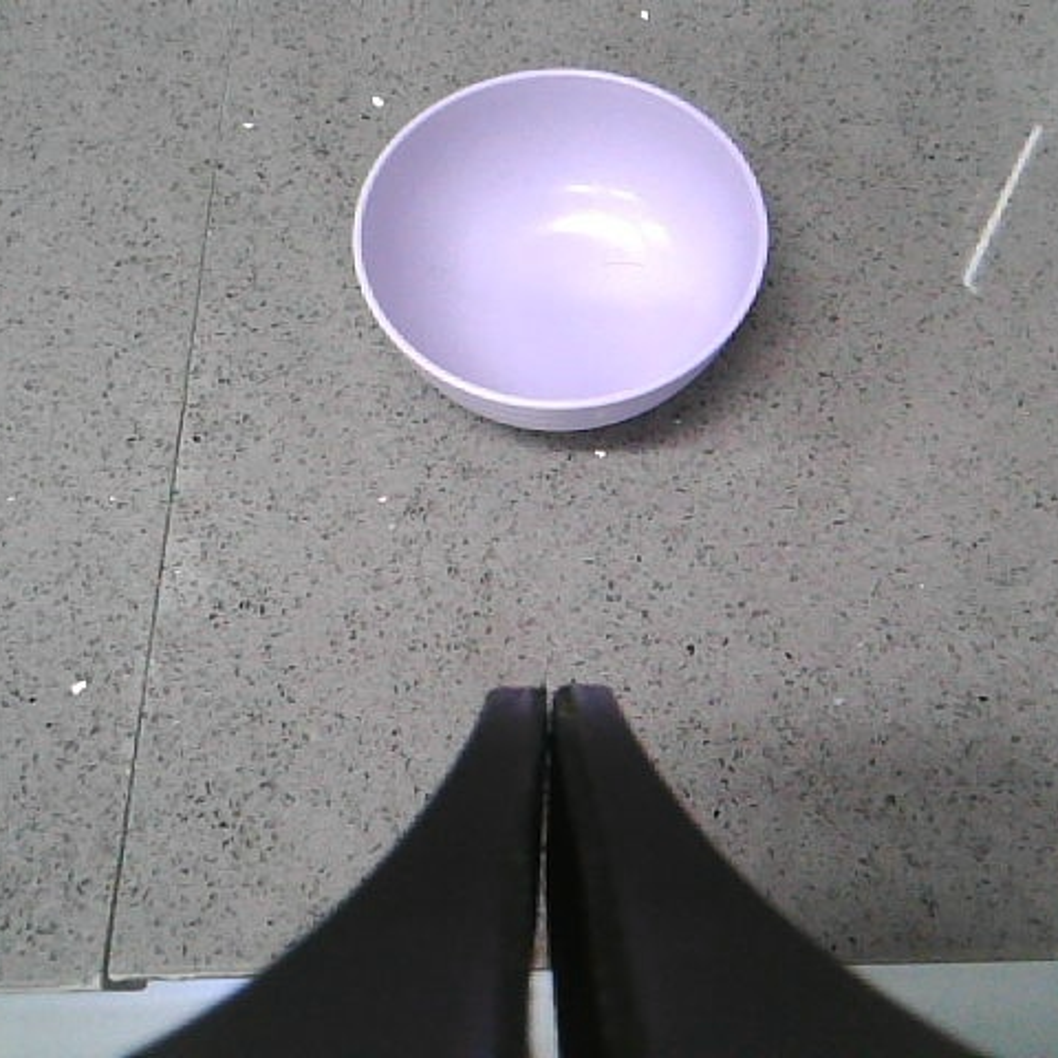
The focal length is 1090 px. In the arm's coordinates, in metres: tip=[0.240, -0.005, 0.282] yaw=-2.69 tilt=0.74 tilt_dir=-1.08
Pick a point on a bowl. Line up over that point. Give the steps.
Bowl: at (560, 230)
Where the gripper would land: (563, 865)
Error right in the image ≈ -0.003 m
Error up in the image ≈ 0.219 m
Image right, in the arm's axes = (cos(yaw), sin(yaw)) = (cos(-2.69), sin(-2.69)) = (-0.900, -0.436)
Image up, in the arm's axes = (-sin(yaw), cos(yaw)) = (0.436, -0.900)
Move = error right × image right + error up × image up = -0.003 × (-0.900, -0.436) + 0.219 × (0.436, -0.900) = (0.098, -0.196) m
New position = tip + move = (0.240, -0.005) + (0.098, -0.196) = (0.338, -0.201) m
Distance to move = √(0.098² + (-0.196)²) = 0.219 m
Lined up to begin with (within 0.02 m)? 0.219 ≥ 0.02, so no
